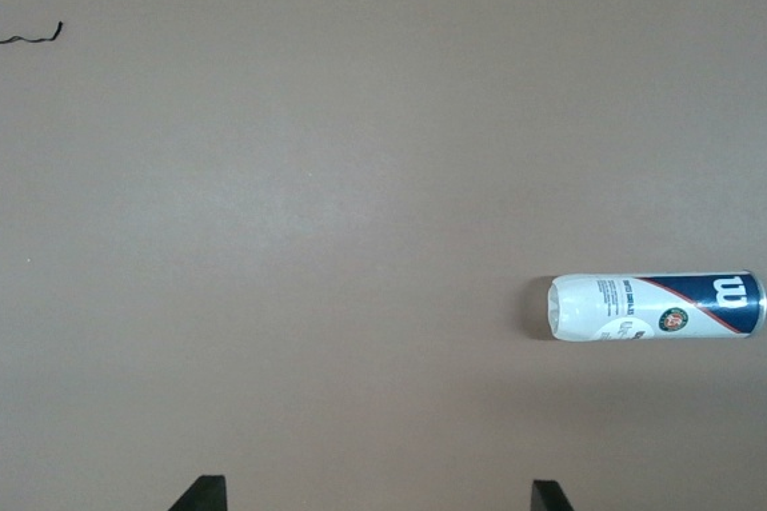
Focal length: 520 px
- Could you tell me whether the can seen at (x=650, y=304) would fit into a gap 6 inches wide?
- yep
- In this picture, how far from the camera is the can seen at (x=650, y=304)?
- 542 millimetres
